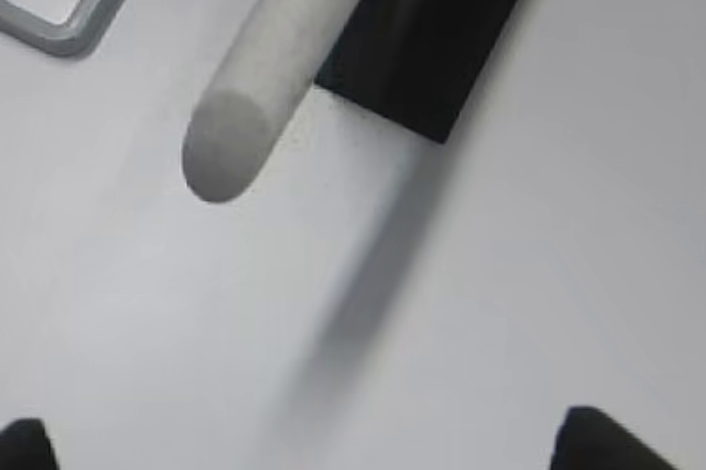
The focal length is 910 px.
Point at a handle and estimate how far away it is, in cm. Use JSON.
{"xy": [286, 40], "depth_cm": 18.7}
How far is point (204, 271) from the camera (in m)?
0.33
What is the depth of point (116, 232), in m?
0.33
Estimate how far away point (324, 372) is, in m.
0.32
